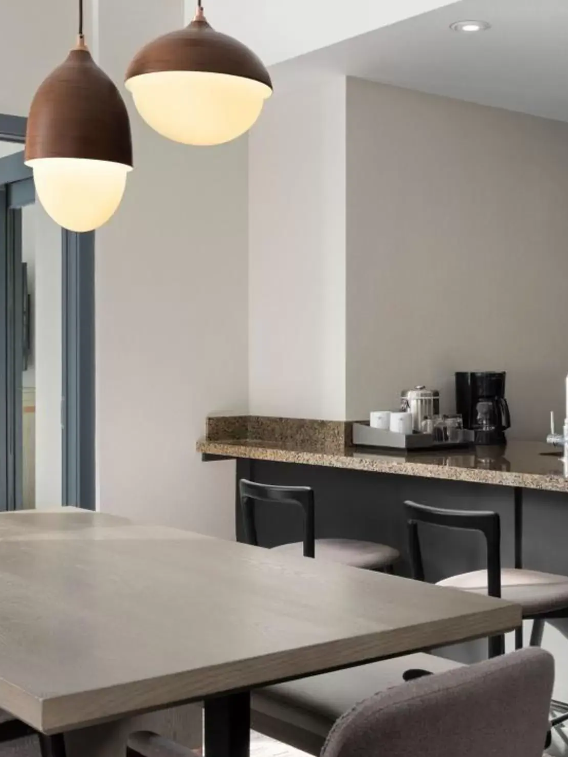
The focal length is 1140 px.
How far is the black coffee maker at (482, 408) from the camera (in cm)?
448.4
